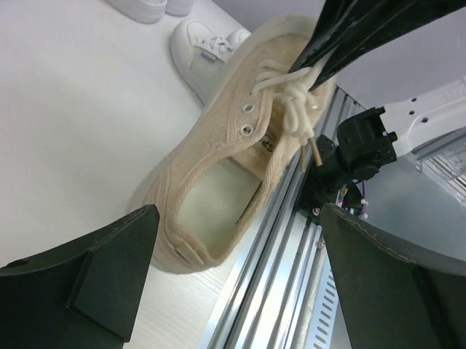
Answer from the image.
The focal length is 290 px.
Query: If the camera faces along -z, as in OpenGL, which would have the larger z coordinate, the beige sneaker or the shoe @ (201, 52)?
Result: the beige sneaker
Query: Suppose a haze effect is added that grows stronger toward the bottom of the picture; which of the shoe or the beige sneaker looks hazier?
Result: the beige sneaker
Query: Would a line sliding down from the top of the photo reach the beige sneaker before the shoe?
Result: no
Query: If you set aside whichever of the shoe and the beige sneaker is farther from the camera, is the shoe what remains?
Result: no
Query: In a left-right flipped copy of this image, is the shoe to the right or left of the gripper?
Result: right
